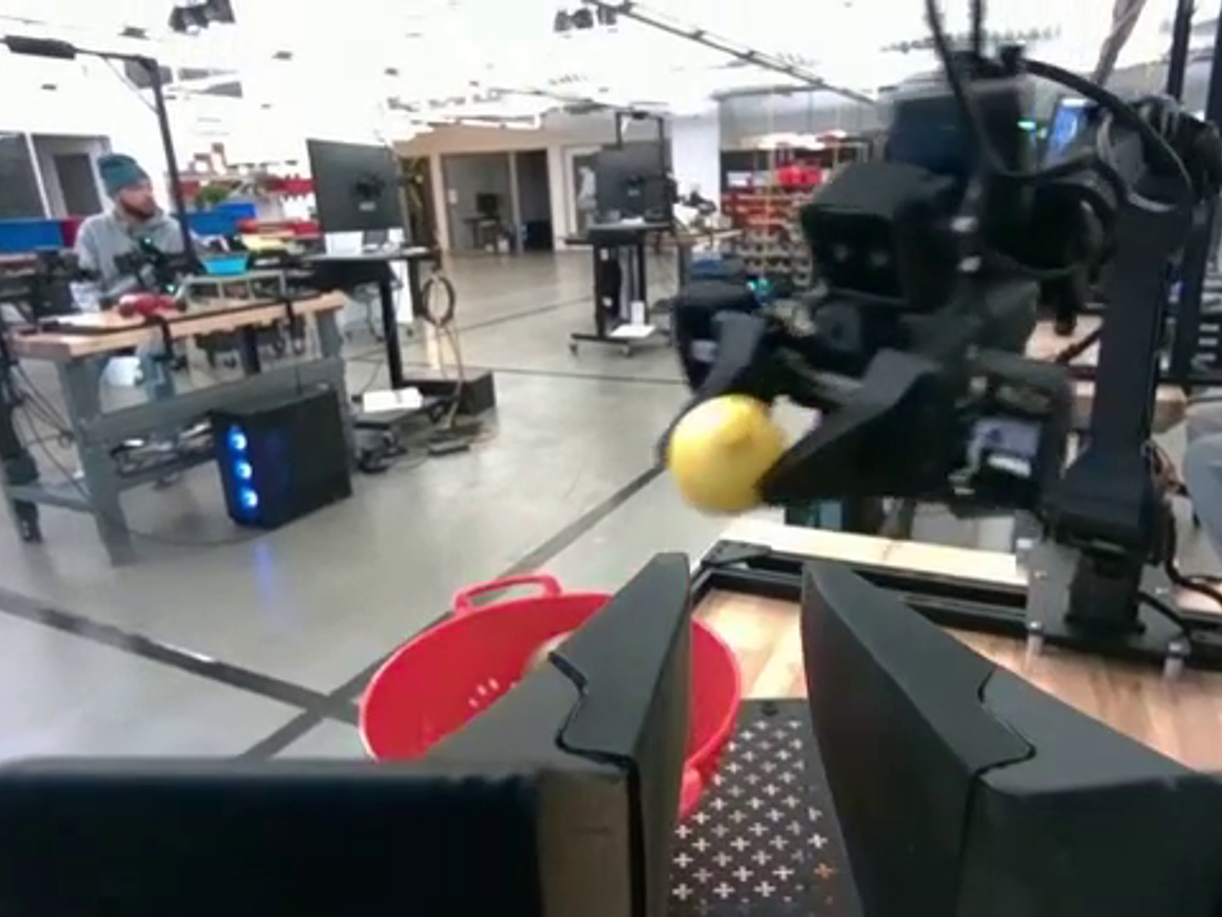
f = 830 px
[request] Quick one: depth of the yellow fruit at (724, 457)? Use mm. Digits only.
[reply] 293
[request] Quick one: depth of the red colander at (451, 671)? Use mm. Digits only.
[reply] 374
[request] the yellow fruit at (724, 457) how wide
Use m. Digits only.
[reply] 0.035
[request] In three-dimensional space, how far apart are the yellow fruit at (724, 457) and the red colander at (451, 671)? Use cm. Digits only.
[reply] 17.3
